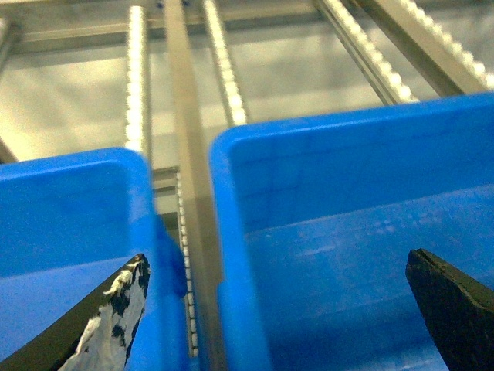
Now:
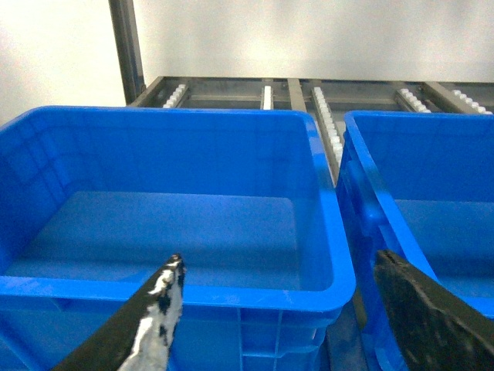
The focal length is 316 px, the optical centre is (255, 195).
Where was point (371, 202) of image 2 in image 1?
out of view
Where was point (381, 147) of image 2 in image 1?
[284, 166]
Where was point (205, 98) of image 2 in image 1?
[46, 36]
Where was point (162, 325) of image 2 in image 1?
on the gripper
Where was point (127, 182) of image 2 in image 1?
out of view
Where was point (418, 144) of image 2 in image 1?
[342, 152]
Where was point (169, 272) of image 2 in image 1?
on the gripper
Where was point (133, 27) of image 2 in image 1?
out of view
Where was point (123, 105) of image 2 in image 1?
out of view
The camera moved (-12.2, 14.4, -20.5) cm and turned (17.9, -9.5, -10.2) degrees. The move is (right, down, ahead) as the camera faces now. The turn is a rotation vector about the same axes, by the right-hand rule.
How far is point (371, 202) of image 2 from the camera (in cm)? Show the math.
Match in image 1: out of view, so can't triangulate
Depth ≈ 30.9 cm
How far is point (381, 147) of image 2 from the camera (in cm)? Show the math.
Match in image 1: (284, 166)
Lens distortion: small
Without the rotation = (284, 166) rotated by (-17.9, 9.5, 10.2) degrees = (336, 277)
Disparity in y = 277 − 147 = 130 px
Pixels from centre = 277 − 195 = 82 px
Depth = (focal length × move down − pixels from centre × move ahead) / disparity = (316 × 14.4 − 82 × (-20.5)) / 130 = (4550.4 − (-1681)) / 130 = 6231.4 / 130 = 47.9 cm
